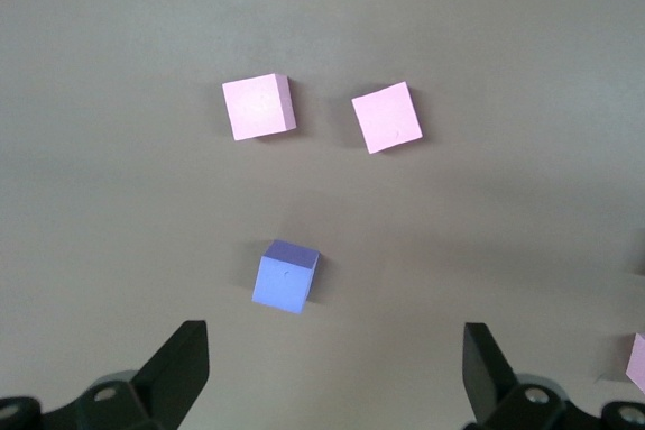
- For an arm entering from the right edge of the camera's view, which of the light blue cube at (287, 265) or the pink block at (385, 111) is first in line?
- The pink block.
- Sweeping upward from the bottom border of the picture, would the pink block at (385, 111) be reached before the light blue cube at (287, 265)?
- No.
- Filling the blank in 'the pink block at (385, 111) is to the ___ of the light blue cube at (287, 265)', which word makes it true, right or left?
- Right.
